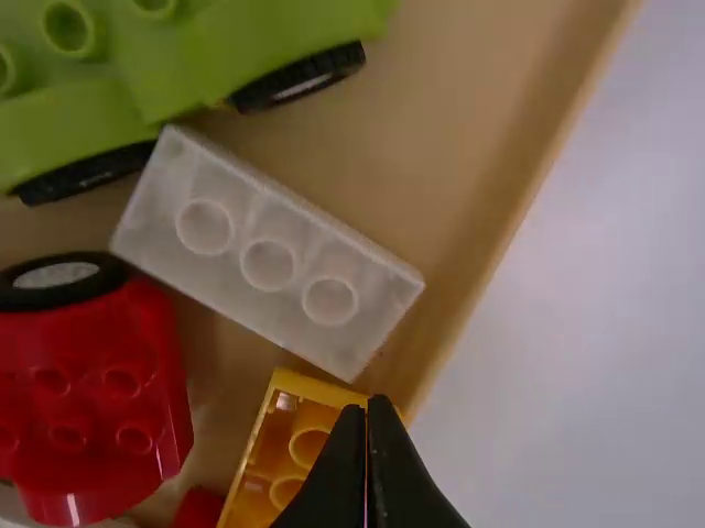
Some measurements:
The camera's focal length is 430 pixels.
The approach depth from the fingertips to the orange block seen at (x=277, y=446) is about 0.5 inches.
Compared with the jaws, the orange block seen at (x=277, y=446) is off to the left.
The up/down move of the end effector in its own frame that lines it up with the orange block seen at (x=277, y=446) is 0.8 inches down.
